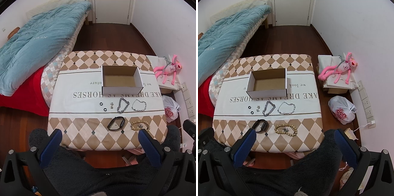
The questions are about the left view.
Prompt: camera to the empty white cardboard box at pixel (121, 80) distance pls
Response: Approximately 45.5 cm.

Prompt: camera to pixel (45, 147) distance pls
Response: Approximately 6.7 cm.

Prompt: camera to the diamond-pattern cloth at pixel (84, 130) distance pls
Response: Approximately 36.3 cm.

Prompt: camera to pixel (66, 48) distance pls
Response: Approximately 60.2 cm.

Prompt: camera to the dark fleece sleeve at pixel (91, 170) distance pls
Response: Approximately 27.2 cm.

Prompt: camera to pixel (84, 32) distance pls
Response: Approximately 151.6 cm.

